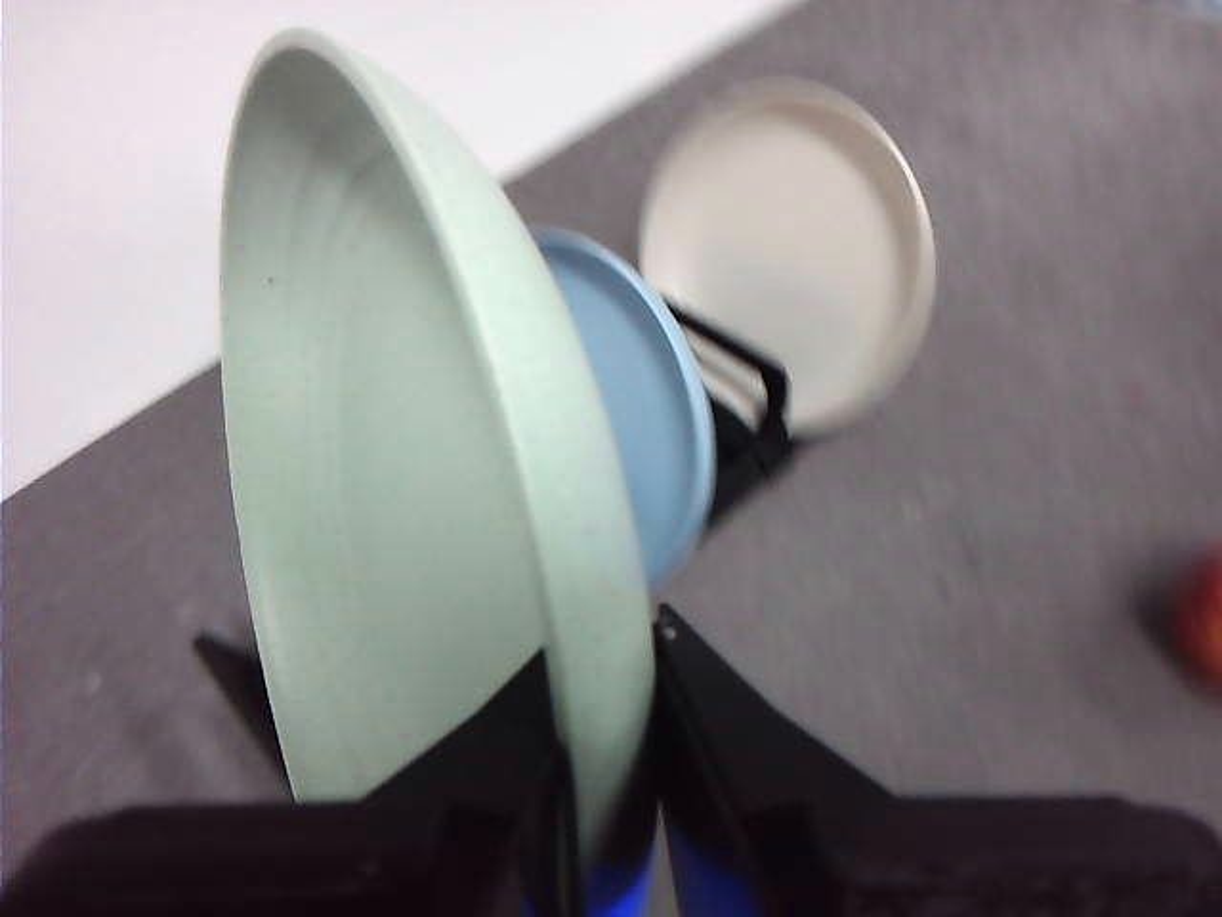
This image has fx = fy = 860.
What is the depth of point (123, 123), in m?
0.557
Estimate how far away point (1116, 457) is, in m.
0.510
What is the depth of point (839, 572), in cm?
49.3
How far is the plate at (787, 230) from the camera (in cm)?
52.1
